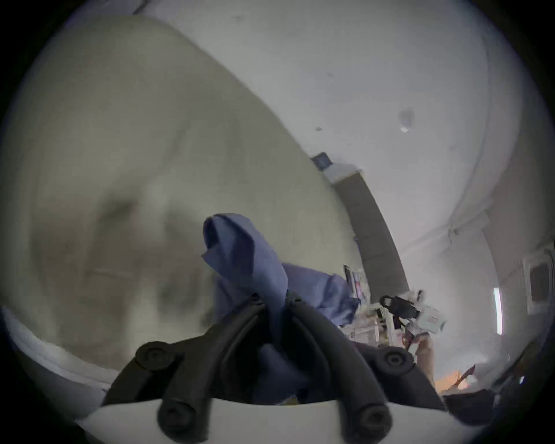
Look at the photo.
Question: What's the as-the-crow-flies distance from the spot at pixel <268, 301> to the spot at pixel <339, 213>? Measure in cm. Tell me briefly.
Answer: Roughly 131 centimeters in a straight line.

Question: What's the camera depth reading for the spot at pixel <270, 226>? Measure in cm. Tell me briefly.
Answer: 40 centimeters.

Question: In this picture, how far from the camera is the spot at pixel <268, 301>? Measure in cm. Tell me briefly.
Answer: 9 centimeters.

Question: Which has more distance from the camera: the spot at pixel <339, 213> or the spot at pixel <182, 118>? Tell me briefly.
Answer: That's the spot at pixel <339, 213>.

